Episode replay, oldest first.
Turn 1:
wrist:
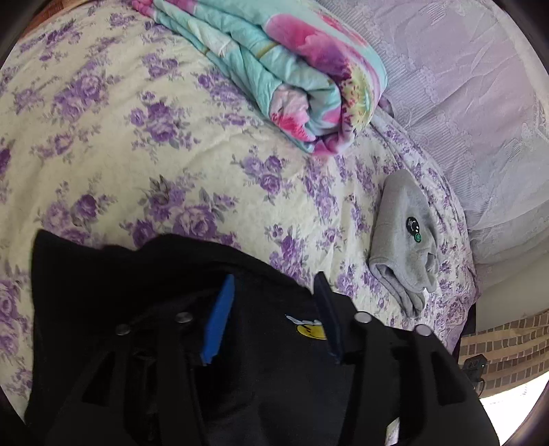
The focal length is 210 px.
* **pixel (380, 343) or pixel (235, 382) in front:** Pixel (380, 343)
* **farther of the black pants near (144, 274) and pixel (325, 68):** Pixel (325, 68)
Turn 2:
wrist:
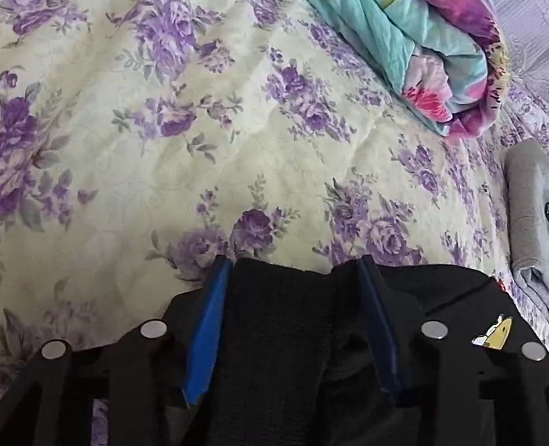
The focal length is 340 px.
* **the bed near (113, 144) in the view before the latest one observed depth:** 10.6 cm
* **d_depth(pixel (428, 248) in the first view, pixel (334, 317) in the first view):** 24.3 cm
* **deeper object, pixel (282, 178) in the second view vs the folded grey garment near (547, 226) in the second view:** The folded grey garment near (547, 226) in the second view
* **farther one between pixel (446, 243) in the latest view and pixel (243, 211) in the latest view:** Pixel (446, 243) in the latest view
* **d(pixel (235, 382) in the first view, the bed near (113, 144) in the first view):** 17.6 cm
